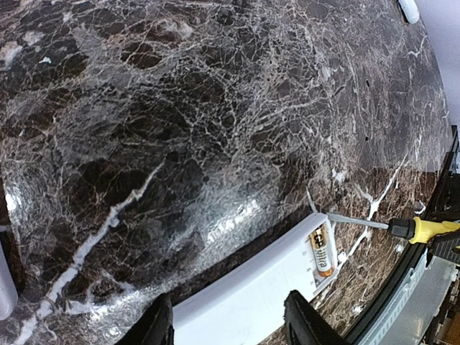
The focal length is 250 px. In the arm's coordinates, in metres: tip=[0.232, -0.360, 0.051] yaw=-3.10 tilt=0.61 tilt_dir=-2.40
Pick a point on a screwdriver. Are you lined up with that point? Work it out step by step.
Screwdriver: pixel (417, 230)
Going straight down, the gripper lands at: (195, 271)
Gap right in the image ≈ 0.132 m
Gap up in the image ≈ 0.013 m
Image right, in the arm's axes = (cos(yaw), sin(yaw)) = (cos(-3.10), sin(-3.10)) = (-0.999, -0.042)
Image up, in the arm's axes = (-sin(yaw), cos(yaw)) = (0.042, -0.999)
Move = gap right × image right + gap up × image up = 0.132 × (-0.999, -0.042) + 0.013 × (0.042, -0.999) = (-0.131, -0.019) m
New position = tip + move = (0.232, -0.360) + (-0.131, -0.019) = (0.101, -0.379) m
Distance to move = √((-0.131)² + (-0.019)²) = 0.132 m
Lined up (within 0.02 m)? 0.132 ≥ 0.02, so no
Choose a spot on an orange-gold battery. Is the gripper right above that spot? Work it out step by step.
Orange-gold battery: pixel (318, 238)
Going straight down, the gripper lands at: (195, 271)
Gap right in the image ≈ 0.079 m
Gap up in the image ≈ 0.009 m
Image right, in the arm's axes = (cos(yaw), sin(yaw)) = (cos(-3.10), sin(-3.10)) = (-0.999, -0.042)
Image up, in the arm's axes = (-sin(yaw), cos(yaw)) = (0.042, -0.999)
Move = gap right × image right + gap up × image up = 0.079 × (-0.999, -0.042) + 0.009 × (0.042, -0.999) = (-0.079, -0.012) m
New position = tip + move = (0.232, -0.360) + (-0.079, -0.012) = (0.153, -0.372) m
Distance to move = √((-0.079)² + (-0.012)²) = 0.080 m
Lined up (within 0.02 m)? 0.080 ≥ 0.02, so no
